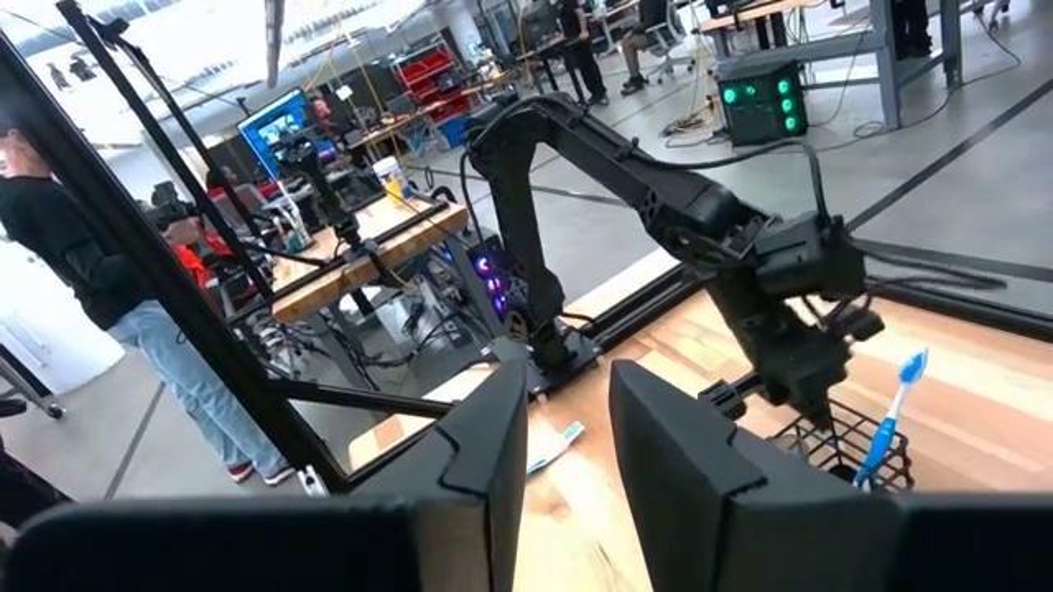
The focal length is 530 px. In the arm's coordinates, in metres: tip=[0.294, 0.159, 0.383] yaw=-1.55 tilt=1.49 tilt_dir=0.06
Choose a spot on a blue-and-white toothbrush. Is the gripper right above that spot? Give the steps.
Blue-and-white toothbrush: at (879, 446)
Going straight down, the gripper lands: below the image
Offset right in the image ~ 0.143 m
Offset up in the image ~ 0.217 m
Image right, in the arm's axes = (cos(yaw), sin(yaw)) = (cos(-1.55), sin(-1.55)) = (0.021, -1.000)
Image up, in the arm's axes = (-sin(yaw), cos(yaw)) = (1.000, 0.021)
Move = offset right * image right + offset up * image up = 0.143 * (0.021, -1.000) + 0.217 * (1.000, 0.021) = (0.220, -0.138) m
Goal = tip + move = (0.294, 0.159) + (0.220, -0.138) = (0.514, 0.021) m
Length of the move = sqrt(0.220**2 + (-0.138)**2) = 0.260 m
Lined up (within 0.02 m)? 0.260 >= 0.02, so no
